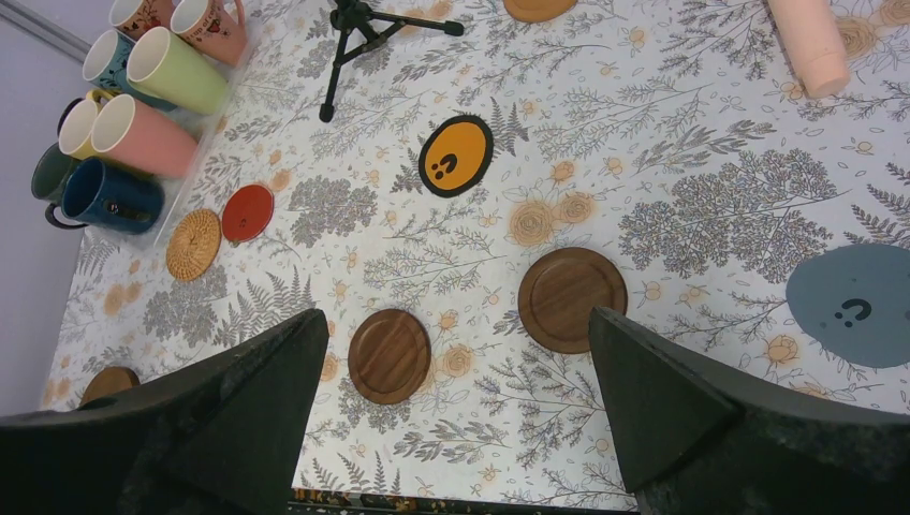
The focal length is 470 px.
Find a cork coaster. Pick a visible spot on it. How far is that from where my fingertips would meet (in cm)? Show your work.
Where the fingertips would meet: at (457, 320), depth ≈ 14.9 cm
Cork coaster: at (194, 244), depth ≈ 60.9 cm
Forward = object depth − fingertip depth = 60.9 − 14.9 = 46.0 cm
Right of the fingertips ≈ -34.9 cm
Down from the fingertips ≈ -4.3 cm
Distance = √(forward² + right² + down²) = √(46.0² + (-34.9)² + (-4.3)²) = 57.9 cm
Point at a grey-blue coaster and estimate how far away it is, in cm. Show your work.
Position in the image: (848, 287)
Edges: (848, 247), (848, 361)
Size in pixels = 361 − 247 = 114 px
Real size ≈ 7.9 cm
Distance = focal length × real size ÷ size in pixels = 470 × 7.9 ÷ 114 = 32.6 cm
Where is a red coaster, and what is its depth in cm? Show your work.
Position in the image: (245, 217)
Edges: (233, 242), (261, 186)
Size in pixels = √((261 − 233)² + (242 − 186)²) = 63 px
Real size ≈ 8.0 cm
Distance = focal length × real size ÷ size in pixels = 470 × 8.0 ÷ 63 = 59.7 cm
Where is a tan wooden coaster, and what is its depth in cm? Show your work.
Position in the image: (390, 354)
Edges: (357, 389), (421, 325)
Size in pixels = √((421 − 357)² + (389 − 325)²) = 91 px
Real size ≈ 8.9 cm
Distance = focal length × real size ÷ size in pixels = 470 × 8.9 ÷ 91 = 46.0 cm
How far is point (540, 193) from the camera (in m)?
0.429
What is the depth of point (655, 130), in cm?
40.1
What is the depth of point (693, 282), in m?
0.356
